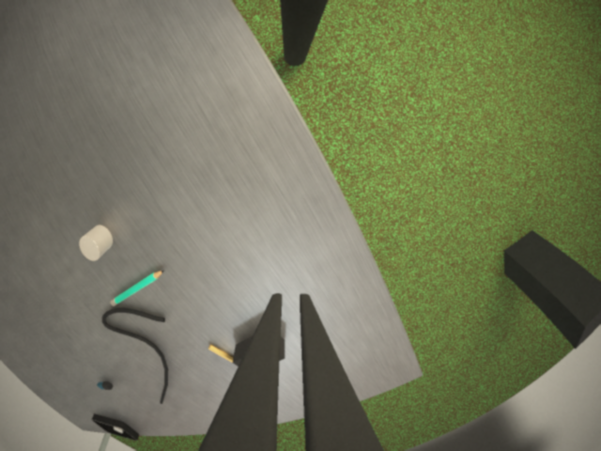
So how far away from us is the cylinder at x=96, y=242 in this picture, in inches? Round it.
Estimated at 8 inches.
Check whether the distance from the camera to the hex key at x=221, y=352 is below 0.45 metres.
yep
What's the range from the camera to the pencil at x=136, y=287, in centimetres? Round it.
Approximately 24 centimetres.
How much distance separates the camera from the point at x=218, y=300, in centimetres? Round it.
I'd estimate 26 centimetres.
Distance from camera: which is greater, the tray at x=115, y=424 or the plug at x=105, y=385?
The tray is farther.
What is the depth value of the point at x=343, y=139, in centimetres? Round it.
It's 106 centimetres away.
